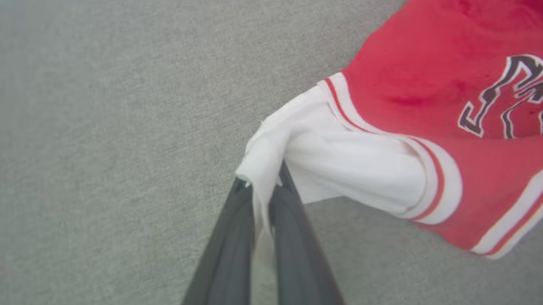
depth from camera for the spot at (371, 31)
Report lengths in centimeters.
19.4
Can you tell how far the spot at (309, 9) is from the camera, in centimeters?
20.3
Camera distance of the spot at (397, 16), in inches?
6.7
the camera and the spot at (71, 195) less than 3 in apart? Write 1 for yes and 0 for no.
0
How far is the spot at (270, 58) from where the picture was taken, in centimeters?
19.2
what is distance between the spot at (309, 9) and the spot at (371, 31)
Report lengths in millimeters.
58
